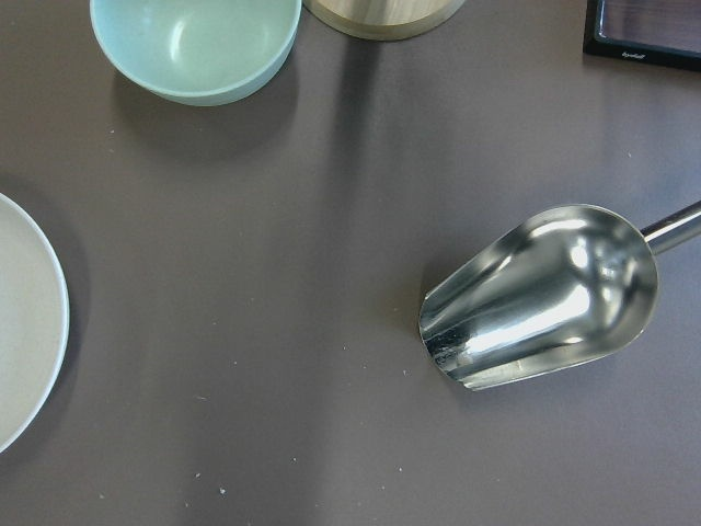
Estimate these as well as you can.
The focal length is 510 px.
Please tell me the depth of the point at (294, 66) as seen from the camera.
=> 37 cm
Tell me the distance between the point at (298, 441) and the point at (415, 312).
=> 12 cm
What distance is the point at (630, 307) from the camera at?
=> 31 cm
